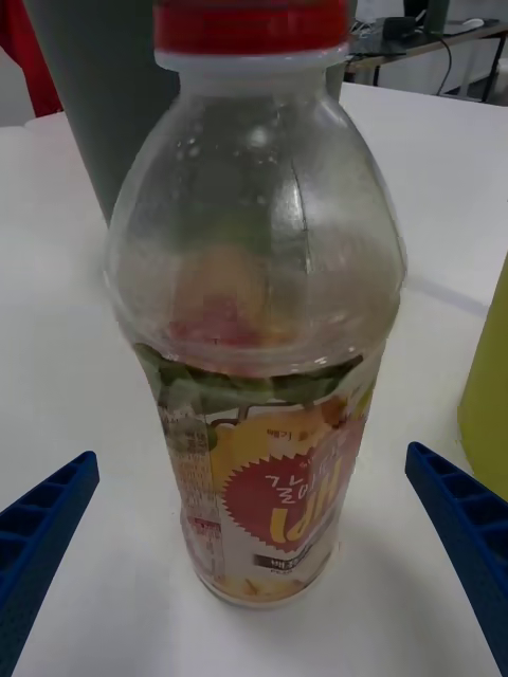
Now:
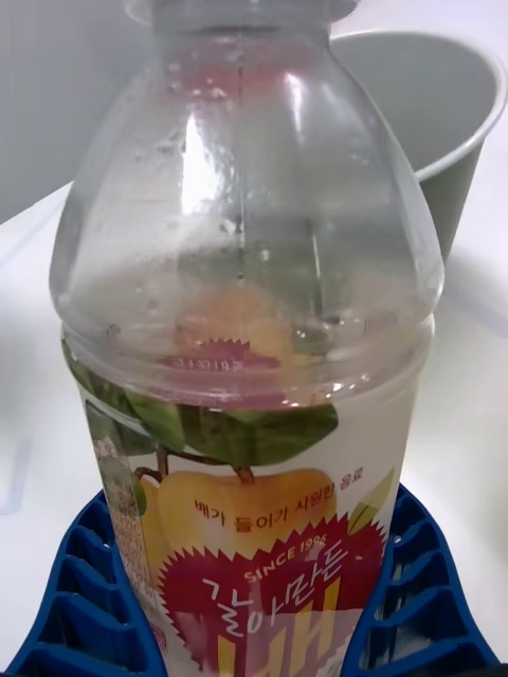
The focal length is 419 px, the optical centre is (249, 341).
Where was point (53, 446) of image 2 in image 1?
out of view
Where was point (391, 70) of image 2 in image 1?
out of view
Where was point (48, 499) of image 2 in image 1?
out of view
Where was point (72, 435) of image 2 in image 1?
out of view
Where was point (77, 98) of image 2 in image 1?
out of view
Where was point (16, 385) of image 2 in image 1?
out of view
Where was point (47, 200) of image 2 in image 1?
out of view
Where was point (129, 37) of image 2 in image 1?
out of view
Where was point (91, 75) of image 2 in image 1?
out of view
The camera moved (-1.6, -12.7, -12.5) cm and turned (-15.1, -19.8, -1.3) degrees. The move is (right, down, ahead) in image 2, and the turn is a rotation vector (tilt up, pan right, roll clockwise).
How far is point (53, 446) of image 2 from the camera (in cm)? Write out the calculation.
Match in image 1: out of view, so can't triangulate
Depth by eye ≈ 44.2 cm
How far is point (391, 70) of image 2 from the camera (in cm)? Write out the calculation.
Match in image 1: out of view, so can't triangulate
Depth by eye ≈ 32.7 cm
